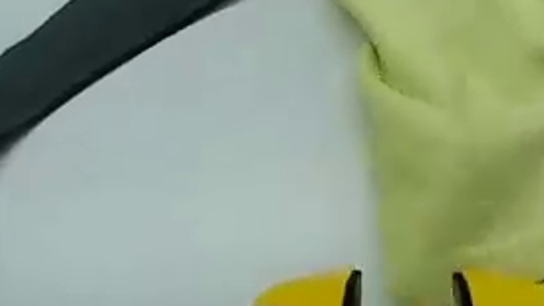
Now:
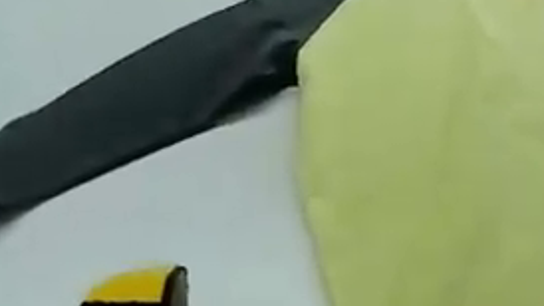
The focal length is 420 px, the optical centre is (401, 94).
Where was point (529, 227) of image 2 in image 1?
[540, 91]
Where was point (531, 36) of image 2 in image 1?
out of view
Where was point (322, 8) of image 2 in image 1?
out of view
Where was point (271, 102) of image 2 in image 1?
out of view
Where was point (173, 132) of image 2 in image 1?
[168, 19]
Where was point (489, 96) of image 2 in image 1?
out of view
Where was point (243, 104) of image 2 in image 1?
out of view
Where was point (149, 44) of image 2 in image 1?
out of view
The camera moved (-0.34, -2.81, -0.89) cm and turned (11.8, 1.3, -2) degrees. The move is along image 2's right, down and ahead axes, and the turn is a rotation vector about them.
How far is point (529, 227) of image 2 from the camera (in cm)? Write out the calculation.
In image 1: (540, 91)
Lens distortion: too large to triangulate
Depth by eye ≈ 20.7 cm
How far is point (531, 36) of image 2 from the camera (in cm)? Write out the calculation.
In image 1: out of view, so can't triangulate
Depth by eye ≈ 34.0 cm
